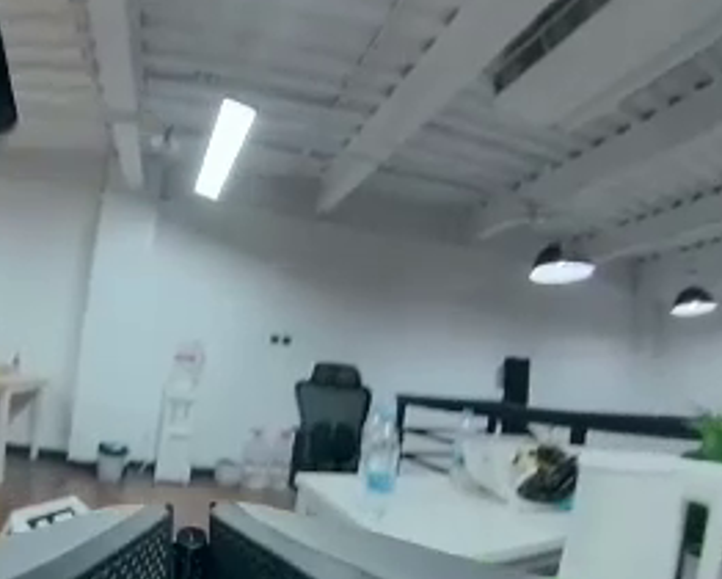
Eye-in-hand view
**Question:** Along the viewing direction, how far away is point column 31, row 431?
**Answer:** 2.73 m

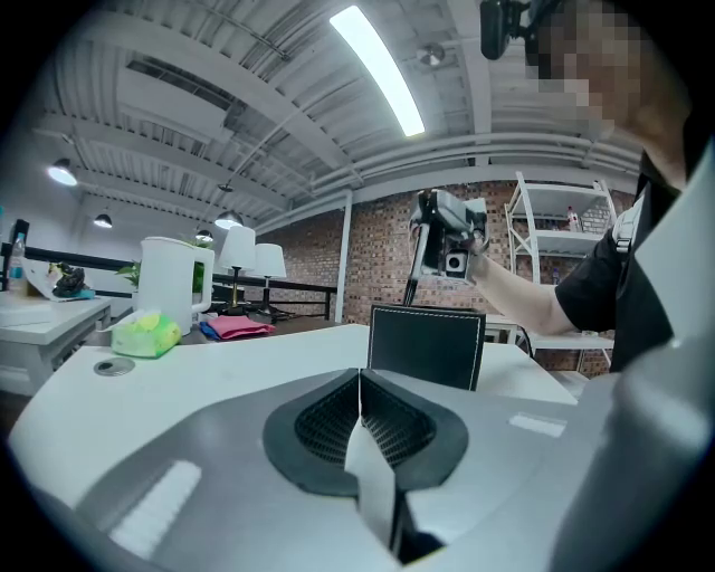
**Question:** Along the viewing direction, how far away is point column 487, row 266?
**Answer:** 0.24 m

